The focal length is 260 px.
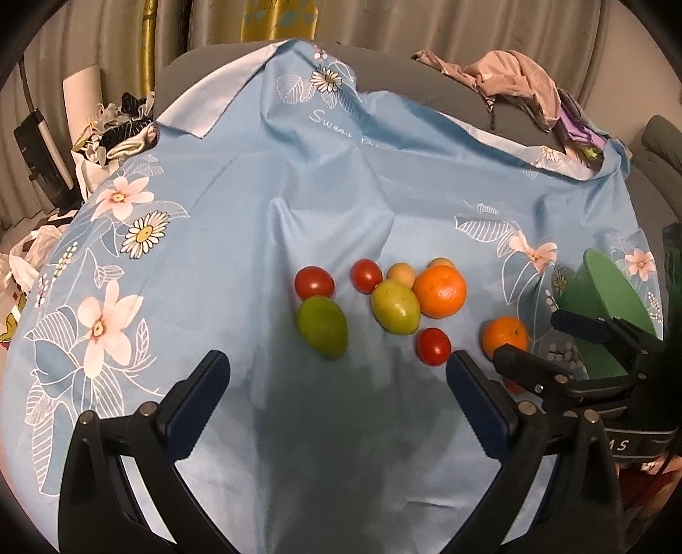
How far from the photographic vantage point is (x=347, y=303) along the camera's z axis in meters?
0.21

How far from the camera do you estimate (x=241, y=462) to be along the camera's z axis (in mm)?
122

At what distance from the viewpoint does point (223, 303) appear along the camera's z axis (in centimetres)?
19.5

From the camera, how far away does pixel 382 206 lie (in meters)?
0.26

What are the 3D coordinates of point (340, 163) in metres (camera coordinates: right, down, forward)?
(-0.002, -0.146, 0.307)

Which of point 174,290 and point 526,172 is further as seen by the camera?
point 526,172

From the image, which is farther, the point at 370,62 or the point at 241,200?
the point at 370,62

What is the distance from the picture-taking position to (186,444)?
6.2 cm

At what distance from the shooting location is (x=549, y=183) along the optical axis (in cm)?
47.1

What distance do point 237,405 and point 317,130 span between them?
0.35m

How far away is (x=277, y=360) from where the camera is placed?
170 millimetres

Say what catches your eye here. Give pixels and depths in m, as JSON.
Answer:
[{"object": "dark green fruit", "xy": [322, 326], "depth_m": 0.167}, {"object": "yellow-green fruit", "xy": [395, 306], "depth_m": 0.186}, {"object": "light blue flowered cloth", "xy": [298, 191], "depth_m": 0.272}, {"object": "red tomato", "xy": [314, 282], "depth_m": 0.194}]

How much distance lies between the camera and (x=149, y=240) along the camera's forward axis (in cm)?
21.9

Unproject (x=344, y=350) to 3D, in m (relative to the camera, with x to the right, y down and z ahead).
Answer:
(0.002, 0.049, 0.175)

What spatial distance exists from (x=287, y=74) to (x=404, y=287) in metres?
0.44

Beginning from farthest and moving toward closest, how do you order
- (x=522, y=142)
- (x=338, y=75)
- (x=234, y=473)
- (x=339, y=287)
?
(x=522, y=142) → (x=338, y=75) → (x=339, y=287) → (x=234, y=473)

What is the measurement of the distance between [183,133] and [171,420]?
21.71 inches

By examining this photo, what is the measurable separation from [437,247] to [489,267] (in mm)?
69
